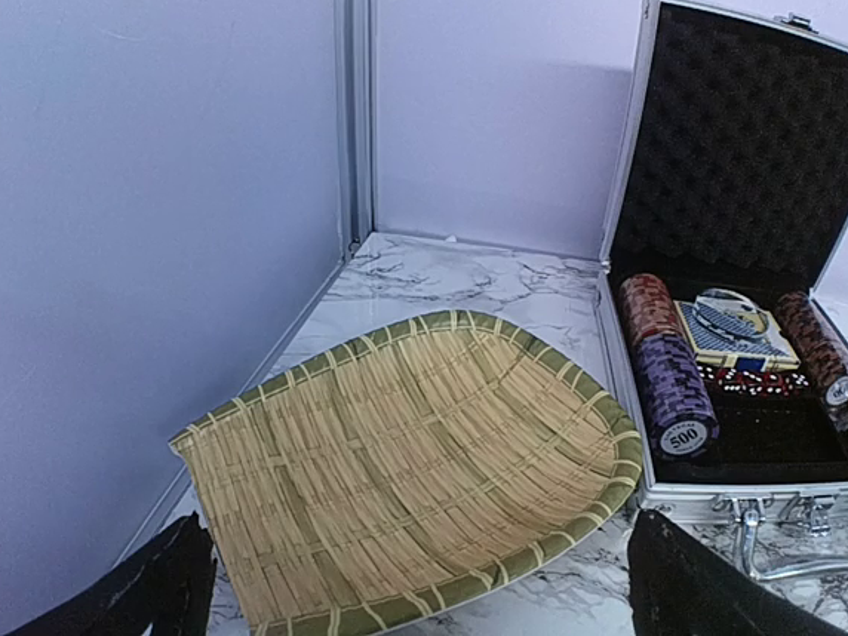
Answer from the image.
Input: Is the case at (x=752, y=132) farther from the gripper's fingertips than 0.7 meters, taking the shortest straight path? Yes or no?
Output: No.
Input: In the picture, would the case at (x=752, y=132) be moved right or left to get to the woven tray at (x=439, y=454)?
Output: left
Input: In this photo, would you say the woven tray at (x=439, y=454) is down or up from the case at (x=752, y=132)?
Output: down
